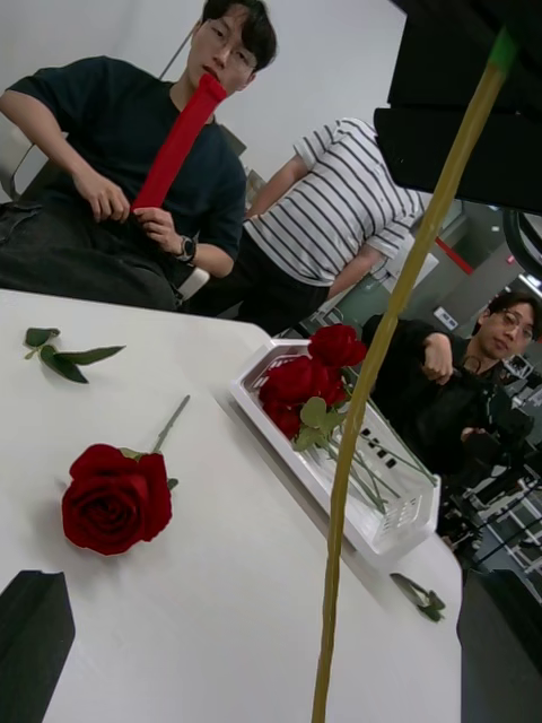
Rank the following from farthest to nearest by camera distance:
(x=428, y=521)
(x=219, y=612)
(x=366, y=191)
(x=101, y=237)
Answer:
1. (x=366, y=191)
2. (x=101, y=237)
3. (x=428, y=521)
4. (x=219, y=612)

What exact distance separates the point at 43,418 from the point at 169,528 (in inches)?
6.34

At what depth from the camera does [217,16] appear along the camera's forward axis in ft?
3.502

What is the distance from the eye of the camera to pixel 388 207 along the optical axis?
5.599 feet

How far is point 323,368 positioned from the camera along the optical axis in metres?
0.710

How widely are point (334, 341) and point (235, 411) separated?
0.201m

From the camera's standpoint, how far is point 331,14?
2.564m

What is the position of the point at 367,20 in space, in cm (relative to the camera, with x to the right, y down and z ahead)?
(62.6, -215.7, 276.7)

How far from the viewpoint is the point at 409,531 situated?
2.109ft

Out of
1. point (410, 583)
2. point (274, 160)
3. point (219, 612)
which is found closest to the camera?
point (219, 612)

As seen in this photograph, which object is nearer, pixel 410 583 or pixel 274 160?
pixel 410 583

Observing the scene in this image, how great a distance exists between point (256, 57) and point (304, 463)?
1.050 m

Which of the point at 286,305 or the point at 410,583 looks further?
the point at 286,305

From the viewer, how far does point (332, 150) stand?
5.398ft

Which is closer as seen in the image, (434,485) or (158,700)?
(158,700)

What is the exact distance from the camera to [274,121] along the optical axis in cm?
288.1

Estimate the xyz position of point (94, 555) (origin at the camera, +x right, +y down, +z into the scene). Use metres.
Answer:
(-0.141, 0.157, 0.355)

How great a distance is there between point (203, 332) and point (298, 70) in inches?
101.01

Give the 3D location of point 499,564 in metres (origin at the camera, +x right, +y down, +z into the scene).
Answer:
(1.722, 1.513, 3.268)

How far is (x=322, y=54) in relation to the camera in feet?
8.980

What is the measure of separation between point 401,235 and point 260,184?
1.363 m

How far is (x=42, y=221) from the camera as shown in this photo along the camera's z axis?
0.983 metres

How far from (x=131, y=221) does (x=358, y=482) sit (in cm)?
84.7
